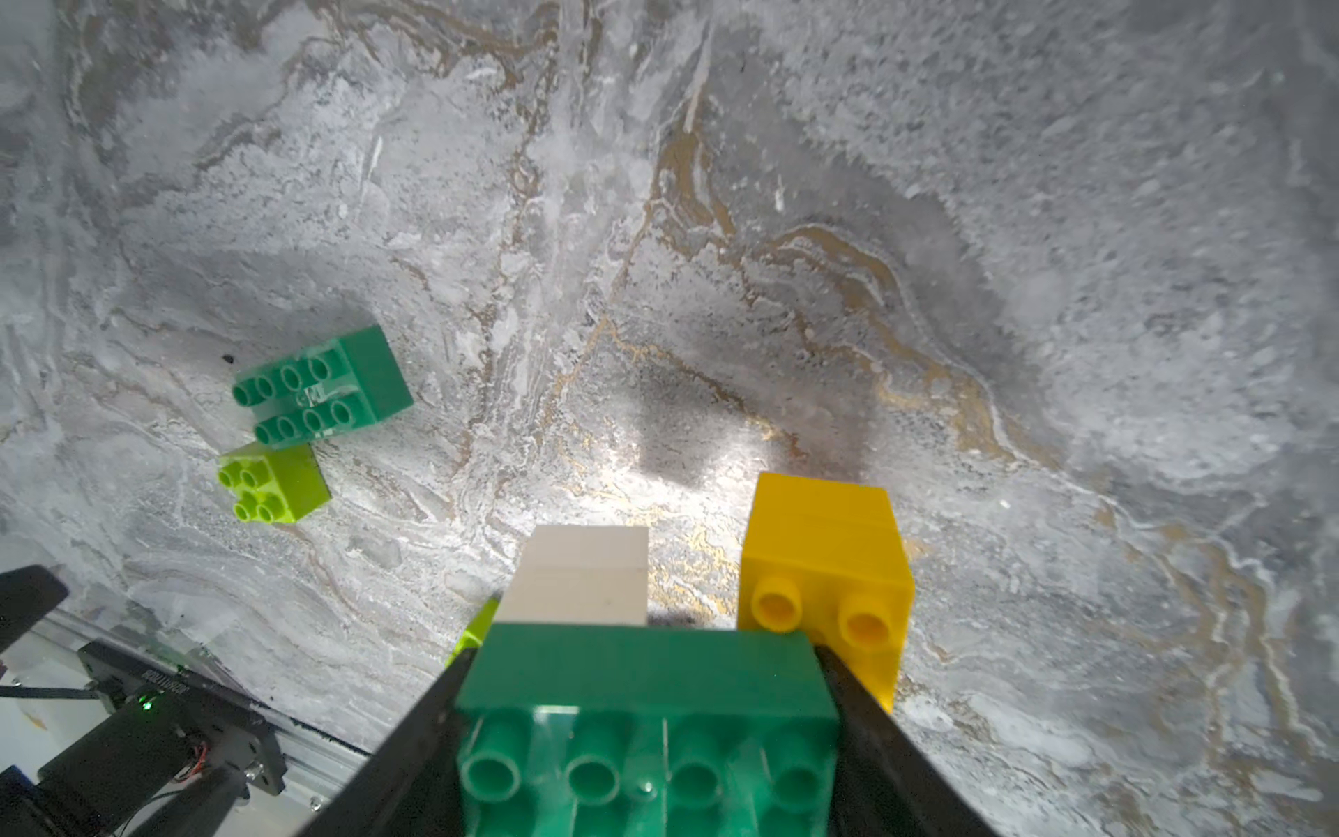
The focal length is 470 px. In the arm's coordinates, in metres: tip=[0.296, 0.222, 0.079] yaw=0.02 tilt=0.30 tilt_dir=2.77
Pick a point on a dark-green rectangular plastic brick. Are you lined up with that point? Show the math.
Dark-green rectangular plastic brick: pixel (646, 731)
Spot straight below the gripper: (652, 676)
Gap right in the picture ≈ 0.004 m
Gap up in the picture ≈ 0.012 m (measured in the arm's xy plane; from this camera angle, the point appears below the landing spot)
Picture right, in the arm's axes = (cos(yaw), sin(yaw)) = (cos(0.02), sin(0.02)) = (1.000, 0.020)
Picture up, in the arm's axes = (-sin(yaw), cos(yaw)) = (-0.020, 1.000)
Move = gap right · picture right + gap up · picture up = 0.004 · (1.000, 0.020) + 0.012 · (-0.020, 1.000) = (0.004, 0.012) m
Goal = tip + move = (0.296, 0.222) + (0.004, 0.012) = (0.300, 0.234) m
Length of the move = √(0.004² + 0.012²) = 0.013 m
Lined up (within 0.02 m)? 0.013 < 0.02, so yes
